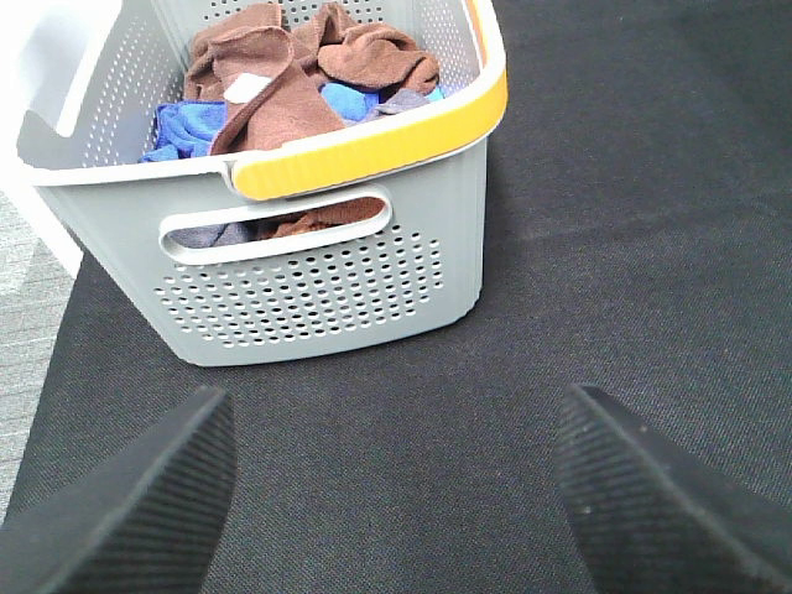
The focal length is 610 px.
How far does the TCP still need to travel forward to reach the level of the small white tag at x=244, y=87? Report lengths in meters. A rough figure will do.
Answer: 0.38 meters.
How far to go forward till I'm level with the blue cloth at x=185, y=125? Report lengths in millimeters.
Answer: 402 millimeters.
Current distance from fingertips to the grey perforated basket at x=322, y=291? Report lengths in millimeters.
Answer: 241 millimeters.
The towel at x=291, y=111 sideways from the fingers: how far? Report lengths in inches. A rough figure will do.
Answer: Left: 3 inches.
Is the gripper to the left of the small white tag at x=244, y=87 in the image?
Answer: No.
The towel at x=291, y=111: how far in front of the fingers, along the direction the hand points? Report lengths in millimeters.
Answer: 358 millimeters.
